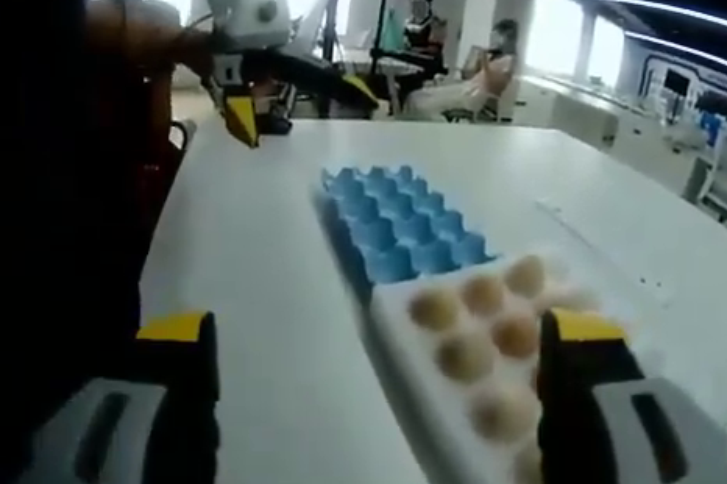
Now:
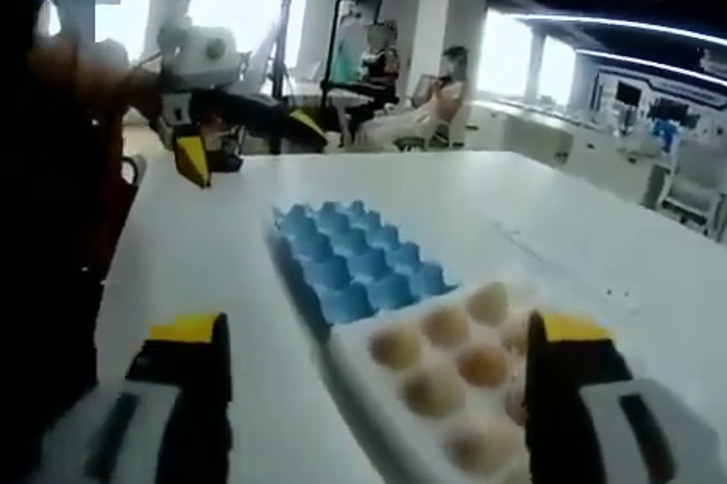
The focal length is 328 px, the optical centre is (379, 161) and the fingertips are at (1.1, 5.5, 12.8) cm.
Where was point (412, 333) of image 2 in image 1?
[451, 298]
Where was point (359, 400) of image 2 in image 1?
[394, 360]
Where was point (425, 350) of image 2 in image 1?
[462, 316]
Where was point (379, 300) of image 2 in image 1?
[422, 264]
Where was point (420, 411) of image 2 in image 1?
[451, 374]
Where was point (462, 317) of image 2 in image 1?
[499, 287]
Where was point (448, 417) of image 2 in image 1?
[477, 383]
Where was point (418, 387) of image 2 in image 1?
[452, 351]
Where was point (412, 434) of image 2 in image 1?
[441, 399]
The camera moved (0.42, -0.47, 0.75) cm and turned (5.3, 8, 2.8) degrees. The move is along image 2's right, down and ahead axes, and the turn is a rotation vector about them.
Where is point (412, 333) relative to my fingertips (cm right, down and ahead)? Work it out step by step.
Same point in image 1: (451, 298)
Lens distortion: too large to triangulate
Depth ≈ 24.2 cm
Right of the camera ≈ 2.7 cm
Down from the camera ≈ 14.0 cm
Offset = (right, down, depth) − fingertips = (2.7, 14.0, 24.2) − (1.1, 5.5, 12.8) = (1.6, 8.5, 11.4) cm
Between the fingers? no
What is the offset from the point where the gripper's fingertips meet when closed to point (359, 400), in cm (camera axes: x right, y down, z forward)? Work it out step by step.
Same point in image 1: (394, 360)
Lens distortion: too large to triangulate
Depth ≈ 18.6 cm
Right of the camera ≈ -1.4 cm
Down from the camera ≈ 16.8 cm
Offset = (right, down, depth) − fingertips = (-1.4, 16.8, 18.6) − (1.1, 5.5, 12.8) = (-2.5, 11.3, 5.8) cm
Between the fingers? no
